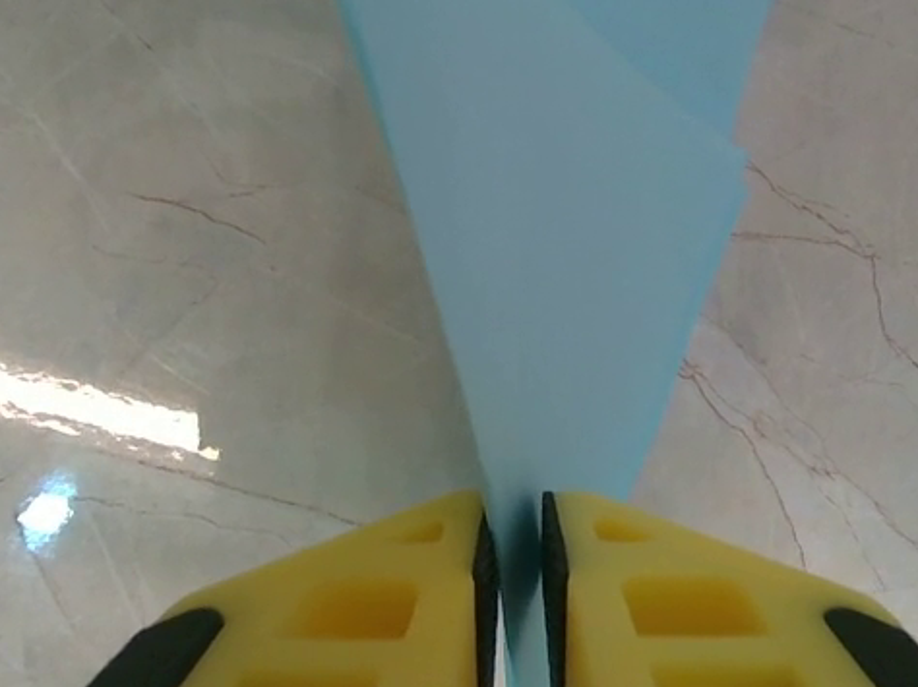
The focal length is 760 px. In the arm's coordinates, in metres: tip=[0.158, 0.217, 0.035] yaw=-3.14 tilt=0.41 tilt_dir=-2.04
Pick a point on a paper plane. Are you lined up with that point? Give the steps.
Paper plane: at (549, 163)
Going straight down, the gripper lands at: (522, 529)
Gap right in the picture ≈ 0.011 m
Gap up in the picture ≈ 0.045 m
Picture right, in the arm's axes = (cos(yaw), sin(yaw)) = (cos(-3.14), sin(-3.14)) = (-1.000, -0.002)
Picture up, in the arm's axes = (-sin(yaw), cos(yaw)) = (0.002, -1.000)
Move = gap right × picture right + gap up × picture up = 0.011 × (-1.000, -0.002) + 0.045 × (0.002, -1.000) = (-0.011, -0.045) m
Goal = tip + move = (0.158, 0.217) + (-0.011, -0.045) = (0.147, 0.172) m
Length of the move = √((-0.011)² + (-0.045)²) = 0.046 m
Lined up (within 0.02 m)? 0.046 ≥ 0.02, so no
